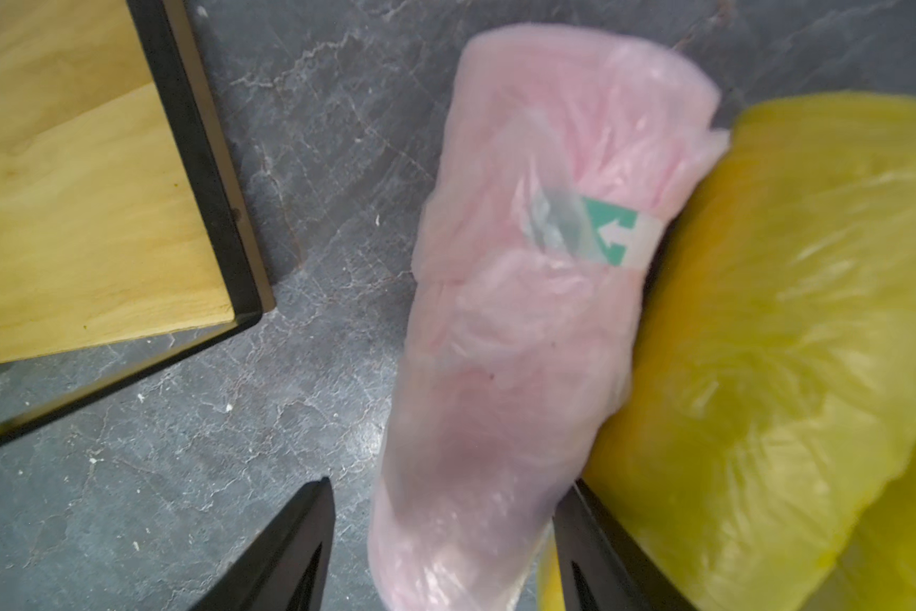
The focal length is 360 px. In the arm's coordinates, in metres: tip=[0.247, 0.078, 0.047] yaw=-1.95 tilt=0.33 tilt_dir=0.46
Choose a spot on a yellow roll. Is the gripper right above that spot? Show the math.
Yellow roll: pixel (790, 329)
Spot straight below the gripper: (440, 509)
Error right in the picture ≈ 0.066 m
Error up in the picture ≈ 0.053 m
Picture right, in the arm's axes = (cos(yaw), sin(yaw)) = (cos(-1.95), sin(-1.95)) = (-0.370, -0.929)
Picture up, in the arm's axes = (-sin(yaw), cos(yaw)) = (0.929, -0.370)
Move = error right * picture right + error up * picture up = 0.066 * (-0.370, -0.929) + 0.053 * (0.929, -0.370) = (0.025, -0.081) m
Goal = tip + move = (0.247, 0.078) + (0.025, -0.081) = (0.272, -0.003) m
Length of the move = sqrt(0.025^2 + (-0.081)^2) = 0.085 m
Lined up (within 0.02 m)? 0.085 >= 0.02, so no
